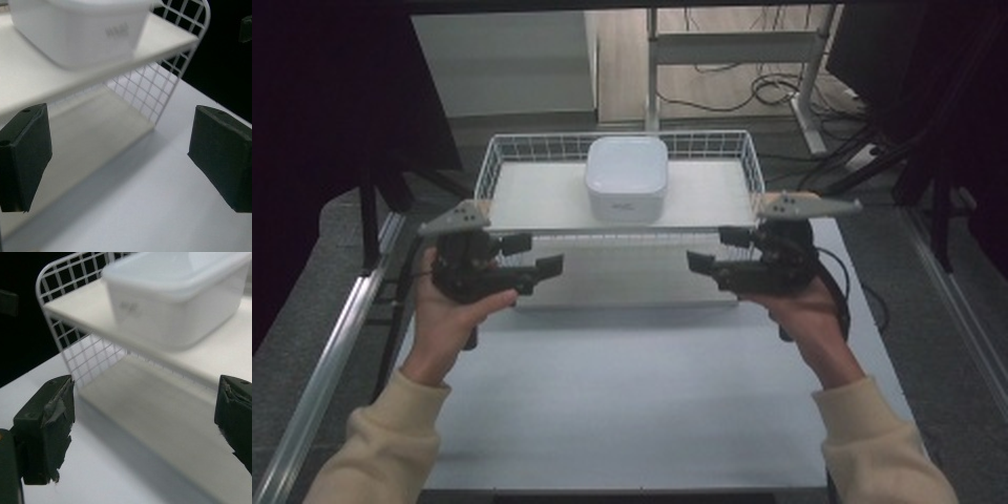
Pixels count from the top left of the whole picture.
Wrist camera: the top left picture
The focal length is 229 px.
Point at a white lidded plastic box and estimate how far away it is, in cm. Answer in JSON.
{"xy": [83, 29], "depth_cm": 19.6}
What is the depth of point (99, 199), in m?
0.342
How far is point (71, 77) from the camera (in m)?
0.216
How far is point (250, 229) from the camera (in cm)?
36.1
